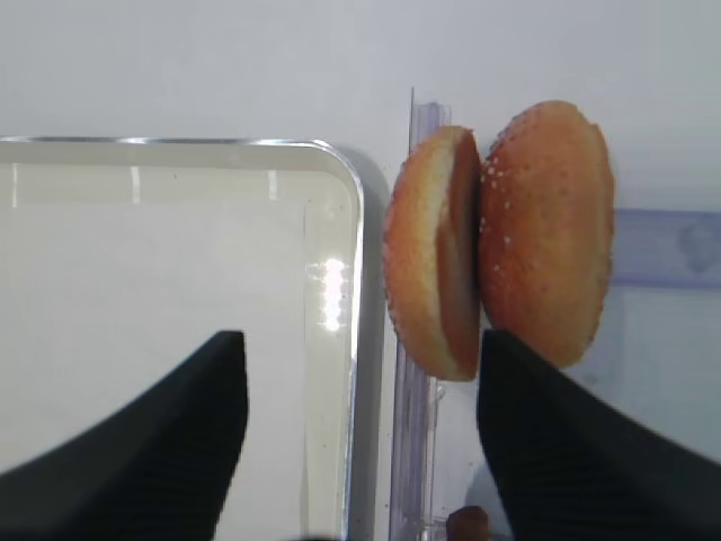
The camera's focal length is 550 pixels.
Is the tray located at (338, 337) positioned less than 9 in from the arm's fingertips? yes
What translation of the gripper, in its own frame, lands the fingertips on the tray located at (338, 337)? 0.4 in to the left / 2.7 in down / 5.1 in forward
